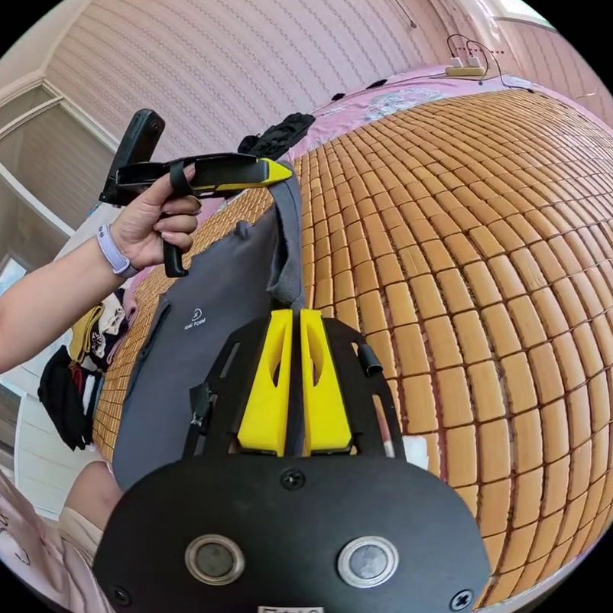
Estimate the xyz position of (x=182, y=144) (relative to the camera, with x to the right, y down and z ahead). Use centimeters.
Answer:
(-86.3, -116.5, 110.0)

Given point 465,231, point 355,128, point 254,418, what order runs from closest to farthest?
point 254,418
point 465,231
point 355,128

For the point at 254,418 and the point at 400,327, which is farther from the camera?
the point at 400,327

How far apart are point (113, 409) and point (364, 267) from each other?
61.3 centimetres

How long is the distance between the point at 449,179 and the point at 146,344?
1.815 ft

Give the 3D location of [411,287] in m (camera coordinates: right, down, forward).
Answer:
(0.079, -0.015, 0.150)

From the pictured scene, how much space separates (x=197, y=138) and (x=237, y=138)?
29.2 centimetres

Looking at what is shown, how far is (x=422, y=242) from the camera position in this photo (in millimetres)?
165

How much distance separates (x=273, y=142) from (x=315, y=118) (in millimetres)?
321

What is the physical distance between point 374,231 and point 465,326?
0.126m

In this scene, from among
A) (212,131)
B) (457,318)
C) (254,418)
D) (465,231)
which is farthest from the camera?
(212,131)

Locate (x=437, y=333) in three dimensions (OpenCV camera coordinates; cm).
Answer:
(8.5, 1.7, 12.4)

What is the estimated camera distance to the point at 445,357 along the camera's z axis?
0.114 metres

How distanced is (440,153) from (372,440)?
0.334m

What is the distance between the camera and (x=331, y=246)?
0.230 m

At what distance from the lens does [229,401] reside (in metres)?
0.066

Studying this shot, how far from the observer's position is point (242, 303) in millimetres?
257

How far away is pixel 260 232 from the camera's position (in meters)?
0.331

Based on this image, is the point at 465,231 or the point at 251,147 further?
the point at 251,147

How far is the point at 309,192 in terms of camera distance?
12.94 inches

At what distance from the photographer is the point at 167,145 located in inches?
42.60

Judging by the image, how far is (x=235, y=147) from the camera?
118.5 cm
